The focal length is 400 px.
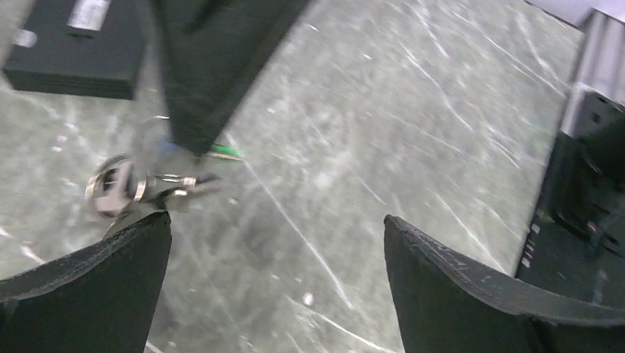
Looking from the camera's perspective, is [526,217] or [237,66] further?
[526,217]

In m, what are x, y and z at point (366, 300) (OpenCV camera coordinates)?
(0.040, 0.092, 0.299)

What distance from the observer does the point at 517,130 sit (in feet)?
1.398

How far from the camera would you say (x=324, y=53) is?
41.9 centimetres

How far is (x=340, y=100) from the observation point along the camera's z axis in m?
0.391

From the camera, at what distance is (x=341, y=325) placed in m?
0.286

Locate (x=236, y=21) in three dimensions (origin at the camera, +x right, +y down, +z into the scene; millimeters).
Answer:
(-21, -42, 107)

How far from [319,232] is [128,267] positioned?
217 millimetres

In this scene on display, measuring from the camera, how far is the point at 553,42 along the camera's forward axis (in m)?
0.522

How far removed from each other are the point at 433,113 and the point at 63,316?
386 mm

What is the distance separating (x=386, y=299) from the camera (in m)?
0.303

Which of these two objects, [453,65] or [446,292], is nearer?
[446,292]

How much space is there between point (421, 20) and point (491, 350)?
47.6 centimetres

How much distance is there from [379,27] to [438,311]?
1.379 feet

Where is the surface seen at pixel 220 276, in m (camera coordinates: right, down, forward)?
(-0.066, 0.072, 0.282)

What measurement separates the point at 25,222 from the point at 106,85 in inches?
4.88

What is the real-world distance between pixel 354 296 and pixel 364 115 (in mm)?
174

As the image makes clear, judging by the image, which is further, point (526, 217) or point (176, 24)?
point (526, 217)

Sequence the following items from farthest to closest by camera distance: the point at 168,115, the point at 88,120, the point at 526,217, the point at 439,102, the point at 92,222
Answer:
the point at 439,102, the point at 526,217, the point at 88,120, the point at 92,222, the point at 168,115

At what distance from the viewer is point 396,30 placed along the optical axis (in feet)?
1.519

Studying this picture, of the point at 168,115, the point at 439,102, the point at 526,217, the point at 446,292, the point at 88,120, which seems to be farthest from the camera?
the point at 439,102

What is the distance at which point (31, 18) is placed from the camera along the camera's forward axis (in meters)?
0.326

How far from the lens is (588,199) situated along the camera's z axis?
0.383 meters
